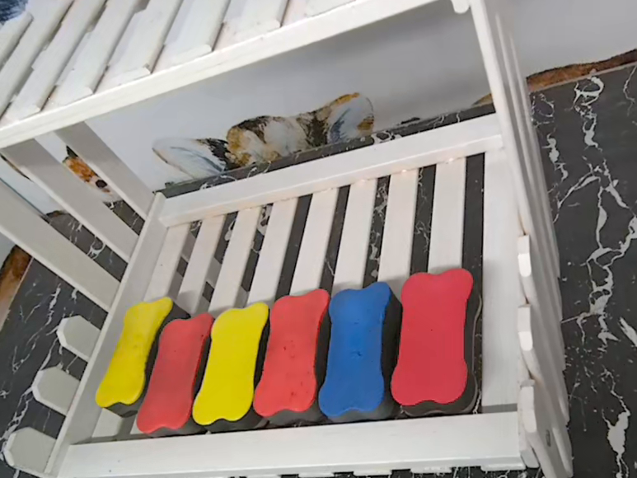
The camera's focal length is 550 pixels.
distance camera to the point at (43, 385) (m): 0.361
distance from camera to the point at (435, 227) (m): 0.332
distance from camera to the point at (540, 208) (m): 0.309
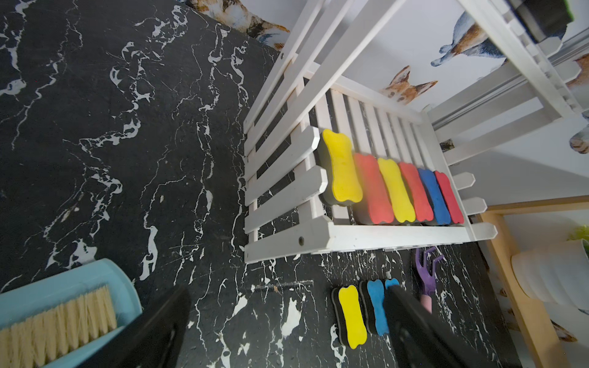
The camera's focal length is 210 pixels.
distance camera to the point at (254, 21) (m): 0.432
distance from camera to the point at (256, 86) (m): 0.388
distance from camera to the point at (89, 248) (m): 0.202
